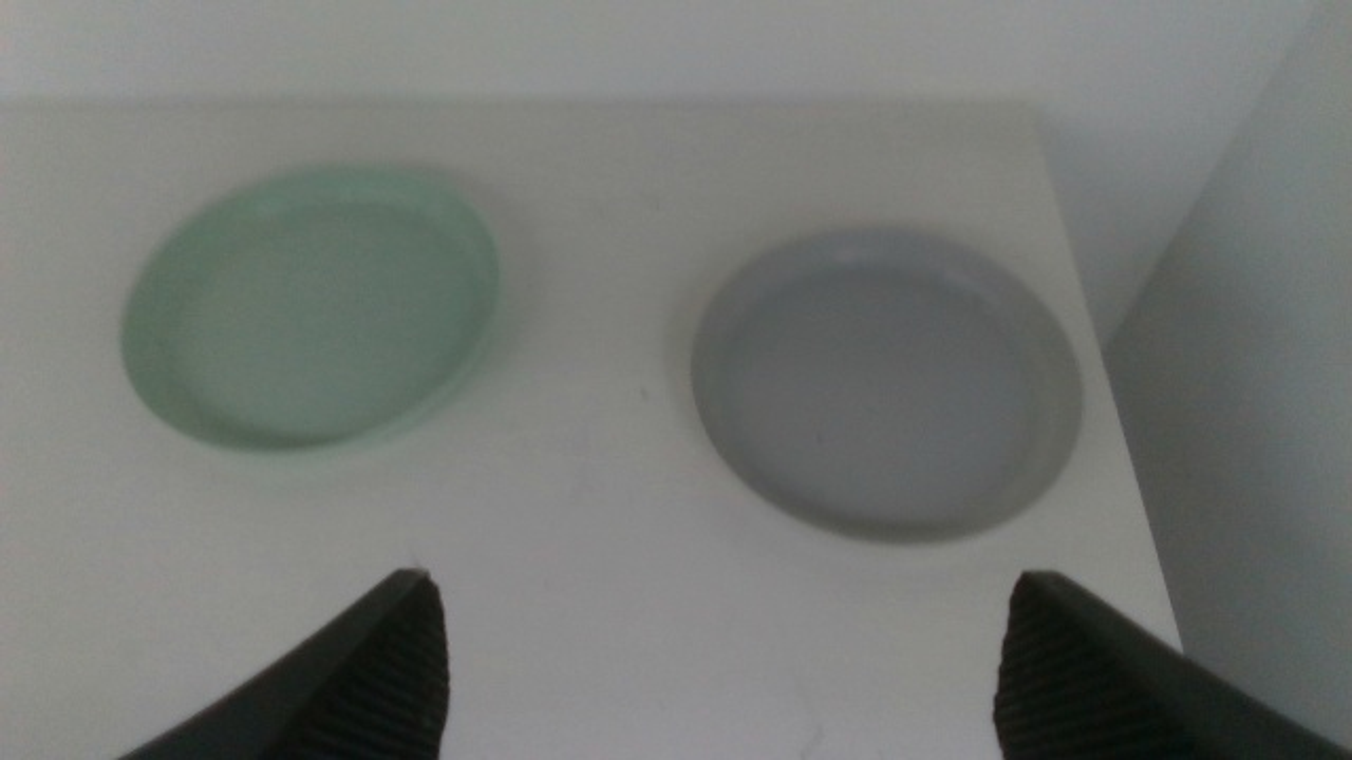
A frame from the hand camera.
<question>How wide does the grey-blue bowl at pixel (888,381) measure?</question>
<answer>Around 190 millimetres.</answer>
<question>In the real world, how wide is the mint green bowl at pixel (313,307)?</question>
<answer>Around 187 millimetres.</answer>
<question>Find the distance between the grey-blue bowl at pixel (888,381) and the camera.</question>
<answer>Around 475 millimetres.</answer>
